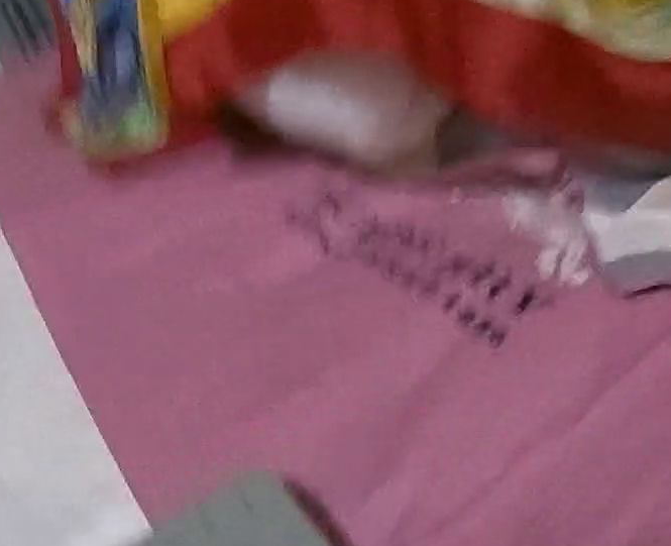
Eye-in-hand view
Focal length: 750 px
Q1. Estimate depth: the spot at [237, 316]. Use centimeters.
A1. Roughly 28 cm.

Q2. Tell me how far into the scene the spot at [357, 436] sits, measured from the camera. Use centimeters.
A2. Close to 21 cm.

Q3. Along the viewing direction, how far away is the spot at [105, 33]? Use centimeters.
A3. It's 51 cm away.

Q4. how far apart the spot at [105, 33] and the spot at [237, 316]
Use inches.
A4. About 13 in.

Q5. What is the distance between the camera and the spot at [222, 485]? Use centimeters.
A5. I'd say 20 cm.

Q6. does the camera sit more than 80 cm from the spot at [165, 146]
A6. No

